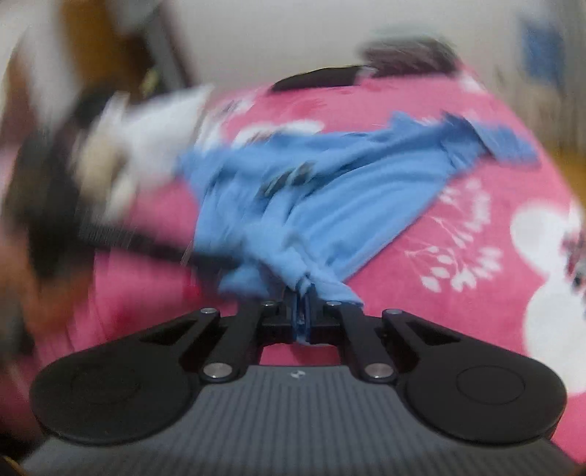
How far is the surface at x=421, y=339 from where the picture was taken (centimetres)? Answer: 6.9 cm
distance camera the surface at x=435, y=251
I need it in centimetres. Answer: 20.7 cm
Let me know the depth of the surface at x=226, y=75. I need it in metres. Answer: 1.742 m
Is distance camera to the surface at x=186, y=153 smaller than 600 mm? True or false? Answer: True
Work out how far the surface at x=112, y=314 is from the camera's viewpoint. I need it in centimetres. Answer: 25.6 cm
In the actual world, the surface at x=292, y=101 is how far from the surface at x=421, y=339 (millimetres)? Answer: 725 mm
